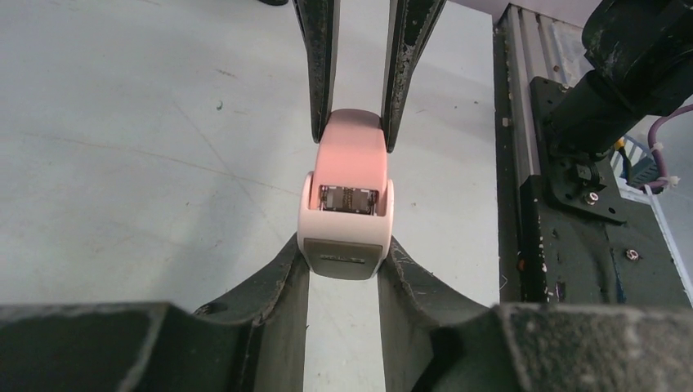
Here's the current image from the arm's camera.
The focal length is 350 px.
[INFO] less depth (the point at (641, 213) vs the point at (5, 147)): The point at (5, 147)
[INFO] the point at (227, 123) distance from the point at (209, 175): 2 inches
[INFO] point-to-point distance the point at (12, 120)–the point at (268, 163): 7 inches
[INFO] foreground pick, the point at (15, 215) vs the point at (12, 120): The point at (15, 215)
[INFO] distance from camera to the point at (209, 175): 10 inches
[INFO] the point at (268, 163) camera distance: 11 inches
